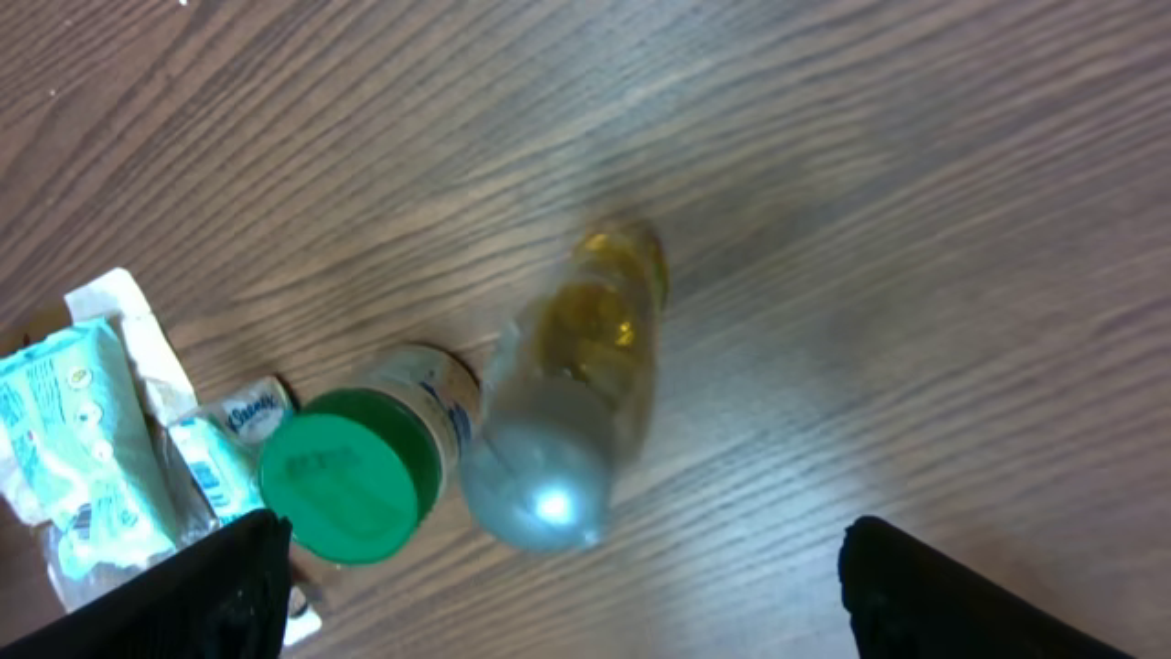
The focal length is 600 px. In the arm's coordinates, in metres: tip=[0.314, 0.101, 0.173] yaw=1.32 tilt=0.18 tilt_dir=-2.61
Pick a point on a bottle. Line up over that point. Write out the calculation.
Bottle: at (571, 367)
Going straight down, the gripper lands at: (592, 482)
Error right in the picture ≈ -0.009 m
Error up in the picture ≈ 0.013 m
Picture right, in the arm's axes = (cos(yaw), sin(yaw)) = (cos(1.32), sin(1.32)) = (0.248, 0.969)
Picture up, in the arm's axes = (-sin(yaw), cos(yaw)) = (-0.969, 0.248)
Move = error right · picture right + error up · picture up = -0.009 · (0.248, 0.969) + 0.013 · (-0.969, 0.248) = (-0.015, -0.005) m
New position = tip + move = (0.314, 0.101) + (-0.015, -0.005) = (0.299, 0.096) m
Distance to move = √((-0.015)² + (-0.005)²) = 0.016 m
Lined up before moving (within 0.02 m)? 0.016 < 0.02, so yes
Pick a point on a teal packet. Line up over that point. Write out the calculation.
Teal packet: at (70, 412)
Going straight down, the gripper lands at: (592, 482)
Error right in the picture ≈ -0.274 m
Error up in the picture ≈ -0.065 m (measured parallel to the ground, though from here the point appears above the landing spot)
Picture right, in the arm's axes = (cos(yaw), sin(yaw)) = (cos(1.32), sin(1.32)) = (0.248, 0.969)
Picture up, in the arm's axes = (-sin(yaw), cos(yaw)) = (-0.969, 0.248)
Move = error right · picture right + error up · picture up = -0.274 · (0.248, 0.969) + (-0.065) · (-0.969, 0.248) = (-0.005, -0.282) m
New position = tip + move = (0.314, 0.101) + (-0.005, -0.282) = (0.309, -0.181) m
Distance to move = √((-0.005)² + (-0.282)²) = 0.282 m
Lined up before moving (within 0.02 m)? 0.282 ≥ 0.02, so no
